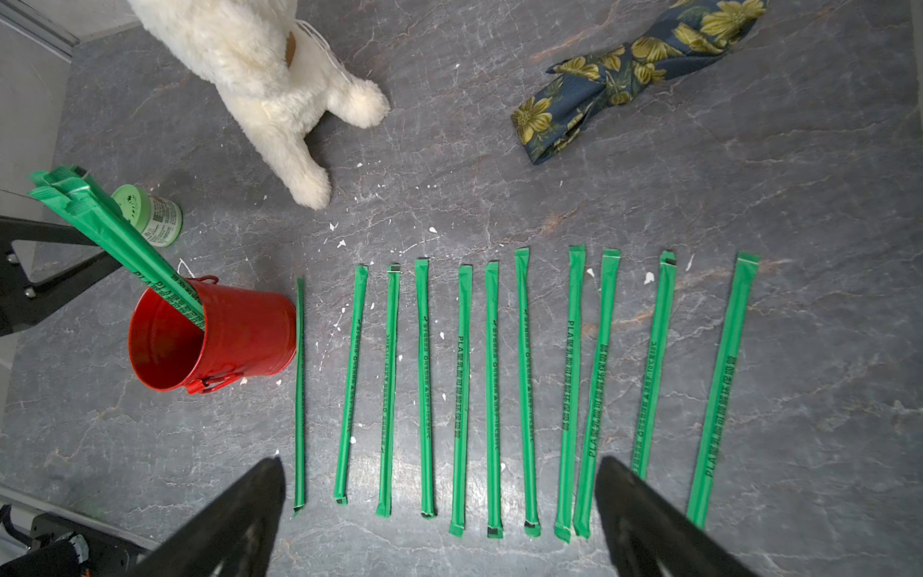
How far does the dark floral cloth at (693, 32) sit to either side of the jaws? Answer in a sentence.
Compared with the fingertips, the dark floral cloth at (693, 32) sits off to the side by 19.7 centimetres right.
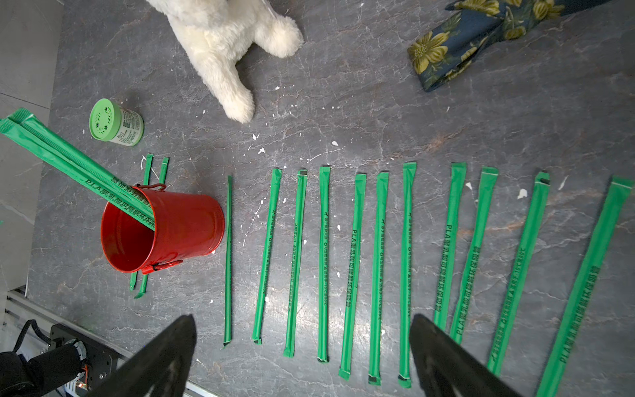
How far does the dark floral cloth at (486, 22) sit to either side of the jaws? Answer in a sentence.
Compared with the fingertips, the dark floral cloth at (486, 22) sits off to the side by 17.9 centimetres right.
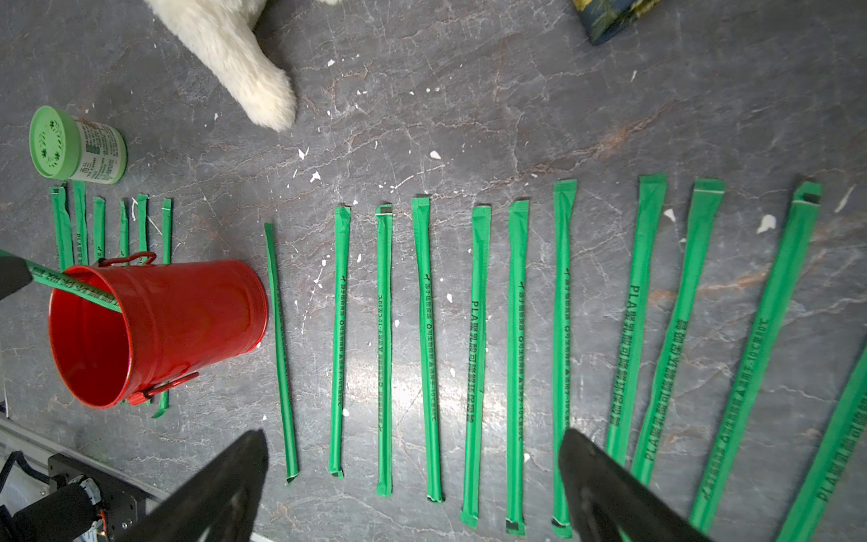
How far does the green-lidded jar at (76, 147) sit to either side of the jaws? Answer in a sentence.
Compared with the fingertips, the green-lidded jar at (76, 147) sits off to the side by 34.9 centimetres left.
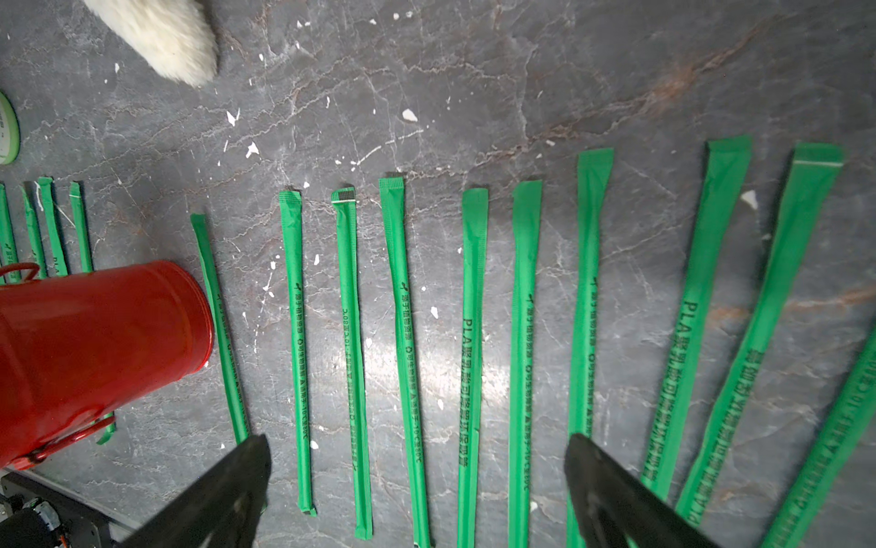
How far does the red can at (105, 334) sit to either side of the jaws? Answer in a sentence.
Compared with the fingertips, the red can at (105, 334) sits off to the side by 18.9 centimetres left.
